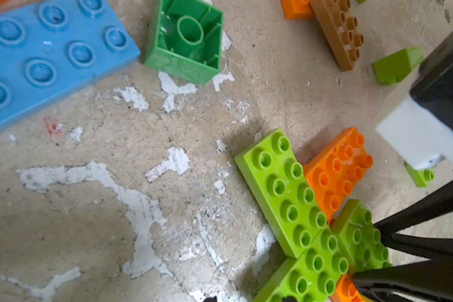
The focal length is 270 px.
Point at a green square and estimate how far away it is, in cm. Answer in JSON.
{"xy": [183, 48], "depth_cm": 13.0}
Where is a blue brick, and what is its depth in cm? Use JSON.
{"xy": [14, 61], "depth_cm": 9.9}
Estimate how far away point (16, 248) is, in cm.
10.1
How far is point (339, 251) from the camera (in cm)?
17.4
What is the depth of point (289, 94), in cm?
19.2
